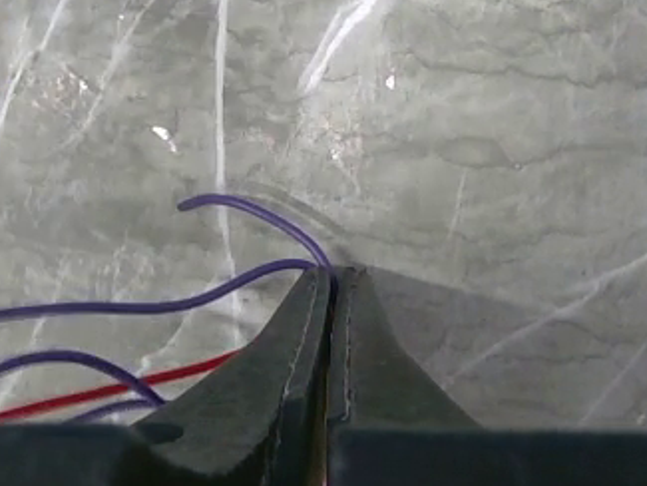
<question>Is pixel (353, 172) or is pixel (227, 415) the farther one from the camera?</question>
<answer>pixel (353, 172)</answer>
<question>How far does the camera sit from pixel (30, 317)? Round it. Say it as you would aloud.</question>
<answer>seven inches</answer>
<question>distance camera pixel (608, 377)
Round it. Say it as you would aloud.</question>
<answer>six inches</answer>
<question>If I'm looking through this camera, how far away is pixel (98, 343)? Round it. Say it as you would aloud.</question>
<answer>seven inches</answer>
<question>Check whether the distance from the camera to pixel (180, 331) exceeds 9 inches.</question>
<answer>no</answer>
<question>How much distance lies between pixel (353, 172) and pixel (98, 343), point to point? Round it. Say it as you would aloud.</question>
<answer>three inches</answer>
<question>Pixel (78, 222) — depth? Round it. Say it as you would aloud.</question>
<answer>six inches</answer>
